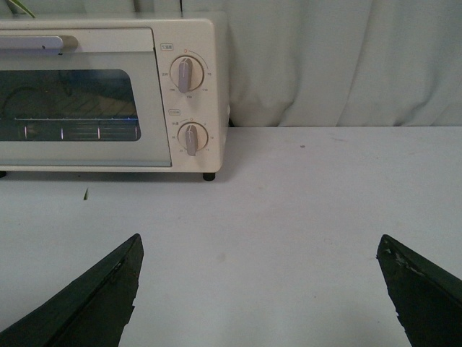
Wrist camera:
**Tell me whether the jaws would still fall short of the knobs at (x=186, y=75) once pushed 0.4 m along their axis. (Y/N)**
N

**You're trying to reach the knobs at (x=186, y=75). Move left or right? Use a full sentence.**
To line up with the knobs at (x=186, y=75), the gripper must shift left.

